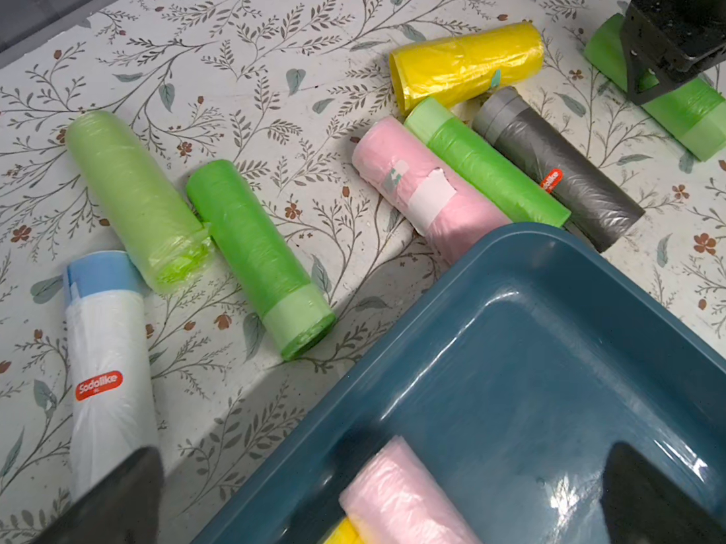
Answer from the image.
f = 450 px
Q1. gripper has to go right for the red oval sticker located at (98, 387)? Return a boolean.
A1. false

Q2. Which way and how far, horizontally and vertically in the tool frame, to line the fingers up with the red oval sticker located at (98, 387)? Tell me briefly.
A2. The gripper should go 17.0 cm left and 12.0 cm down.

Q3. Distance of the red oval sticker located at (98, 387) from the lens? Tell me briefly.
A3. Around 26.8 cm.

